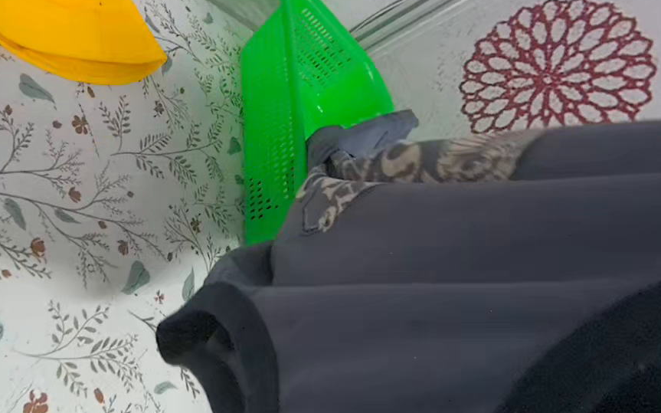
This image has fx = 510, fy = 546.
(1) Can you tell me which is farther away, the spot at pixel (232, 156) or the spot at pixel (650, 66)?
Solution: The spot at pixel (650, 66) is the farther one.
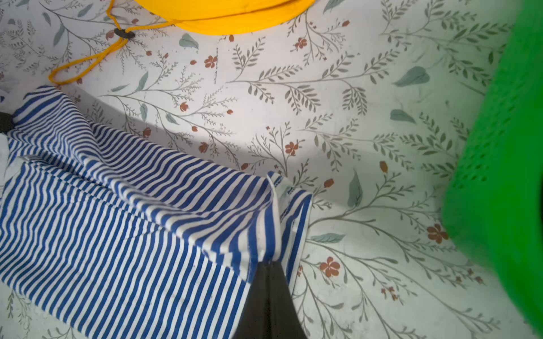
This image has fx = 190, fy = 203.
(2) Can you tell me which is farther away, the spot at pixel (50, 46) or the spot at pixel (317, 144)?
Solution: The spot at pixel (50, 46) is the farther one.
